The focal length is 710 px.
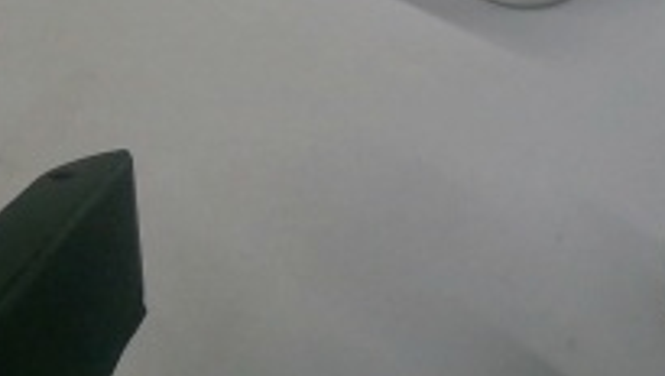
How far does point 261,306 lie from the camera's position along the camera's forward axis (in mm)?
132

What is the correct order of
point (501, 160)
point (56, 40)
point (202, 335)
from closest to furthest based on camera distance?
1. point (202, 335)
2. point (501, 160)
3. point (56, 40)

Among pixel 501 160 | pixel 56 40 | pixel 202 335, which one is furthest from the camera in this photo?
pixel 56 40

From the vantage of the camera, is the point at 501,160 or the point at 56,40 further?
the point at 56,40

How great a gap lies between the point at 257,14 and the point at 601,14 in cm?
8.9

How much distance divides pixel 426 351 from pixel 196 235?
0.05 meters

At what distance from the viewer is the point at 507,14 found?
17.9 cm

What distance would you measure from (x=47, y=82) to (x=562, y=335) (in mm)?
132

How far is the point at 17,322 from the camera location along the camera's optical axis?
64mm

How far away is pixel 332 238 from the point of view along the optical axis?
141mm

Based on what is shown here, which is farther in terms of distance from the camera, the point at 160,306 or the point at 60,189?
the point at 160,306

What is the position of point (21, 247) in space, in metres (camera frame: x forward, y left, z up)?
(0.070, 0.031, -0.006)

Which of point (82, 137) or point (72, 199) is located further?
point (82, 137)

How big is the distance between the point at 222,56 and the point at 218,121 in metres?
0.02

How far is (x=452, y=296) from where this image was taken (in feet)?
0.43

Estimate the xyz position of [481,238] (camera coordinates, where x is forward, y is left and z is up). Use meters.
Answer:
(0.139, -0.029, -0.010)

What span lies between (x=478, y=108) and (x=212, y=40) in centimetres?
7.0

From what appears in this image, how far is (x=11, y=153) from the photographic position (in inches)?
6.29

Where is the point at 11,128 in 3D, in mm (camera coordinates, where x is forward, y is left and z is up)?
(165, 75, 14)

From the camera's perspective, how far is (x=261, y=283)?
0.14 meters

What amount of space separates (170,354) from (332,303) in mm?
30

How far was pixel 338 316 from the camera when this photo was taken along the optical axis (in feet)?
0.43

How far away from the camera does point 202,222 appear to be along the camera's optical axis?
0.475 feet
